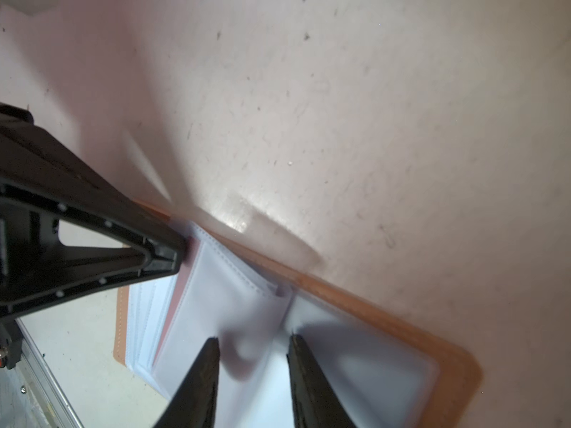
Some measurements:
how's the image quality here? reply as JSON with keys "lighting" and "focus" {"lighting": "soft, with shadows and reflections on the surface", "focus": "a bit soft"}
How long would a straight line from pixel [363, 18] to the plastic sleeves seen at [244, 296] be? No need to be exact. 10 centimetres.
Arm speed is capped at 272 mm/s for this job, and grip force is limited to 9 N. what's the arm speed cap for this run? The arm speed is capped at 272 mm/s.
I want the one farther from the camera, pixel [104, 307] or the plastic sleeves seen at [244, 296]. Pixel [104, 307].
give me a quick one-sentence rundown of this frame A black gripper reaches in from the left to a brown-edged, wallet-like item with pale inner layers, lying on a light, speckled surface, with dark finger tips at the bottom edge.
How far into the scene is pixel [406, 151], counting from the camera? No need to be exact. 7 centimetres.
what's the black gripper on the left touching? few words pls pale layers of the brown-edged item
